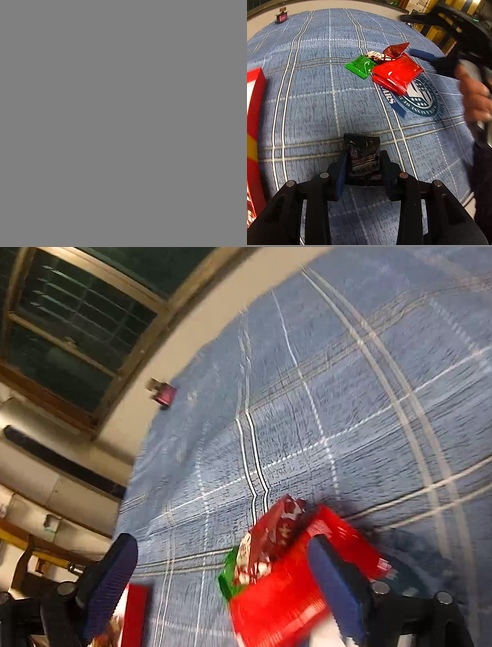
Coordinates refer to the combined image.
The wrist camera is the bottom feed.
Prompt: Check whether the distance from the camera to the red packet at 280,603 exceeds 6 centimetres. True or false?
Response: True

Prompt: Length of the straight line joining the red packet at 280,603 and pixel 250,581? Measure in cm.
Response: 3.5 centimetres

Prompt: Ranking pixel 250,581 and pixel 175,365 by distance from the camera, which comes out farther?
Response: Pixel 175,365

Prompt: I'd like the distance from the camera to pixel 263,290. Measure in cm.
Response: 108.6 centimetres

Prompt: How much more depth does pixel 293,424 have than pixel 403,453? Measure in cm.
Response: 8.4 centimetres

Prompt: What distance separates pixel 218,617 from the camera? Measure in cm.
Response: 19.8 centimetres

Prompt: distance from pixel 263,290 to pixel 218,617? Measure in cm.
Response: 130.0 centimetres

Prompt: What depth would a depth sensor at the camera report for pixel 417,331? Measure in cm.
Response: 16.3 centimetres

